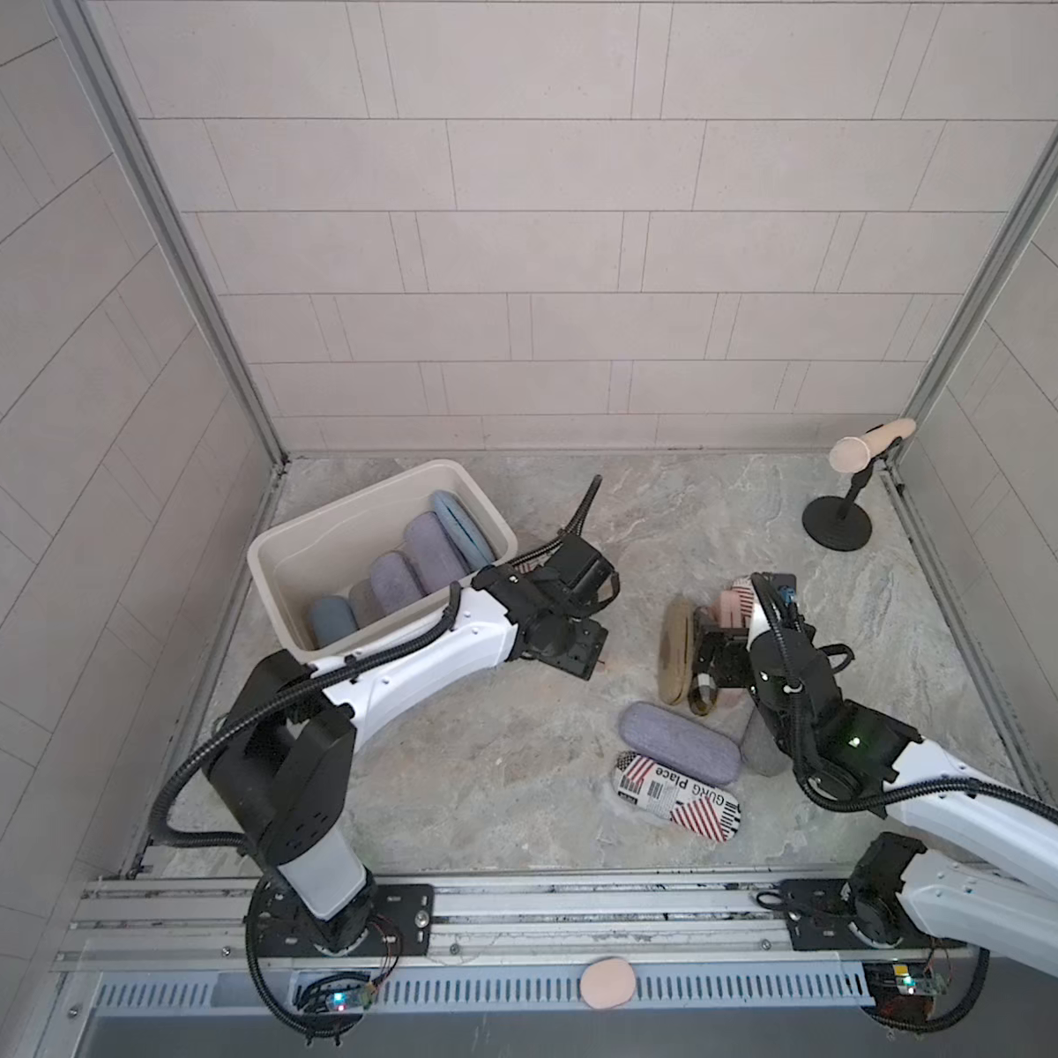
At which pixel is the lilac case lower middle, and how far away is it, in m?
(393, 582), 0.952 m
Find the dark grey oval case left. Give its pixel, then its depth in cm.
(365, 602), 97.3 cm
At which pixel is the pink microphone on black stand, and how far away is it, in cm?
(833, 522), 110.4 cm
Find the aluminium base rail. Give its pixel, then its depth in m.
(698, 913), 0.754 m
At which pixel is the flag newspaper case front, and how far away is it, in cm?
(652, 787), 80.9 cm
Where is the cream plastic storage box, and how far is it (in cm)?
(320, 554), 91.5 cm
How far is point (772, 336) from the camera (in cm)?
108.1
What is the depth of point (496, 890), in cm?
76.6
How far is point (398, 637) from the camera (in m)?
0.520
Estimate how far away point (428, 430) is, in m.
1.223
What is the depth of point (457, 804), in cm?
82.5
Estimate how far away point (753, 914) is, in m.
0.752
